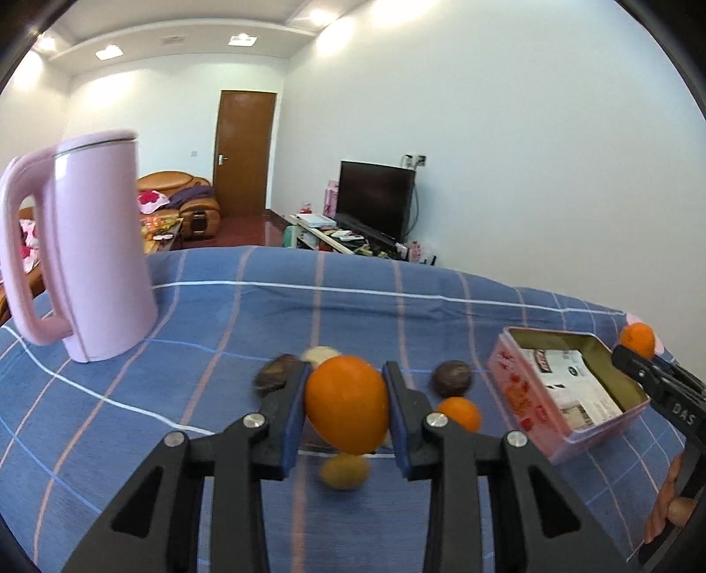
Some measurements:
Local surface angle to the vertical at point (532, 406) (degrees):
1 degree
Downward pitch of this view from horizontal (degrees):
25 degrees
